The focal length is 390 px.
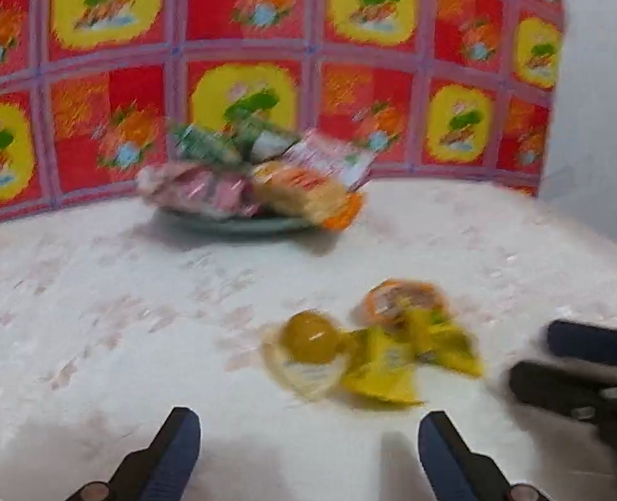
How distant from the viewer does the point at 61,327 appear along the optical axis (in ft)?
0.575

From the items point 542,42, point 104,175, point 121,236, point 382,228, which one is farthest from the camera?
point 542,42

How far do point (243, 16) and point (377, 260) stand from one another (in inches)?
11.92

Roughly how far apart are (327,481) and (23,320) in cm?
18.9

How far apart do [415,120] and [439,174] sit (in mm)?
90

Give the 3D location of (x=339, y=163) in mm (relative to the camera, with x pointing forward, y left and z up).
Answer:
(323, -25, 73)

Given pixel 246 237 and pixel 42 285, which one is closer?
pixel 42 285

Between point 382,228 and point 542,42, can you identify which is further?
point 542,42

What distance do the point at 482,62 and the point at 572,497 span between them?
53.8cm

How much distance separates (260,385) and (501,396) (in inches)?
4.12

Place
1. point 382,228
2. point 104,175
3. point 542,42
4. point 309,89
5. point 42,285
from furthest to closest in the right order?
point 542,42, point 309,89, point 104,175, point 382,228, point 42,285

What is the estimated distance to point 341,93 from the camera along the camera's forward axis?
436mm

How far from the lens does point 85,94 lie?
33.8cm

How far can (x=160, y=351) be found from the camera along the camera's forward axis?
6.48 inches

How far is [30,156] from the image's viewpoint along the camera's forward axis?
33.8cm

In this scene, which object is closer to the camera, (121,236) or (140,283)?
(140,283)

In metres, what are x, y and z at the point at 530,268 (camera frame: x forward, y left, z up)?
(0.265, -0.171, -0.009)

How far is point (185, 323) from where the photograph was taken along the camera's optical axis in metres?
0.186

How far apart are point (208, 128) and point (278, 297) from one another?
0.874 feet

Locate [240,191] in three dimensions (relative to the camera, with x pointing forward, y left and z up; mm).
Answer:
(260, 46, 41)

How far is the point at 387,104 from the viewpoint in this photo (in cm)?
45.9

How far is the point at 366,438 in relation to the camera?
126 millimetres

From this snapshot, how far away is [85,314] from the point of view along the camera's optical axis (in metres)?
0.187
